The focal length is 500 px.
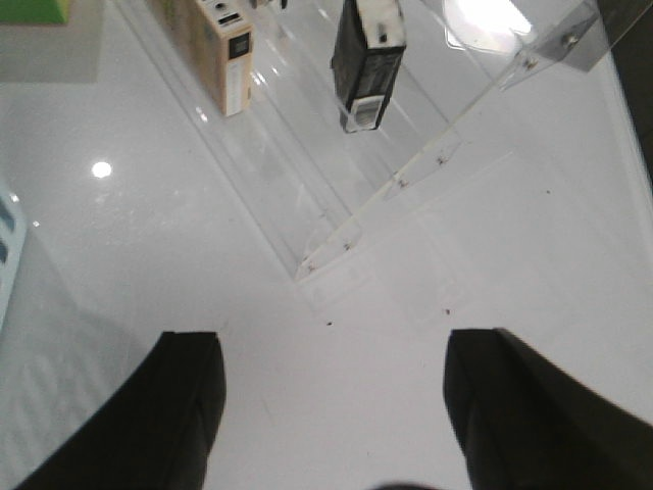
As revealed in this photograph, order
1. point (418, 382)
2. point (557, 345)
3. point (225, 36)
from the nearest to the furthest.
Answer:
point (225, 36) < point (418, 382) < point (557, 345)

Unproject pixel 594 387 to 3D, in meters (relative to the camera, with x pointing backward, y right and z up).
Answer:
(-0.364, 0.195, -0.111)

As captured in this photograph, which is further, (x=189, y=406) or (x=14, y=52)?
(x=14, y=52)

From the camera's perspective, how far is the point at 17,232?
0.314m

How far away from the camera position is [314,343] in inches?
13.57

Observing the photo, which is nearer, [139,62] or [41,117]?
[41,117]

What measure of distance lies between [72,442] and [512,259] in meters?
0.368

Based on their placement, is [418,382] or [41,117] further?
[41,117]

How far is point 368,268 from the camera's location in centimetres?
37.2

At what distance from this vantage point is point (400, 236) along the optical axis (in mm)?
387

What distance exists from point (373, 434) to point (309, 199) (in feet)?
0.567

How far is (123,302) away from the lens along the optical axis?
33.4 cm

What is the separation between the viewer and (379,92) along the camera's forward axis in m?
0.289

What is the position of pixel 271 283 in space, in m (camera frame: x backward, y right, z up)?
(-0.356, -0.036, -0.036)

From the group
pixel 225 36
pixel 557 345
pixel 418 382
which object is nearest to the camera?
pixel 225 36

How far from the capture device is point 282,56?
0.436 m

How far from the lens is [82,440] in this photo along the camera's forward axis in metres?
0.078

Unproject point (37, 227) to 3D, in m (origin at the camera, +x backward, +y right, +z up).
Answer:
(-0.344, -0.194, 0.004)

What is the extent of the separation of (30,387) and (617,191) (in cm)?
47.0

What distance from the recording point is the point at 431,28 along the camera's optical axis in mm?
480

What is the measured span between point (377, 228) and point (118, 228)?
18.8cm

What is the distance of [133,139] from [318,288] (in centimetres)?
18.0

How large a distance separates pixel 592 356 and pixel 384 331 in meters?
0.158
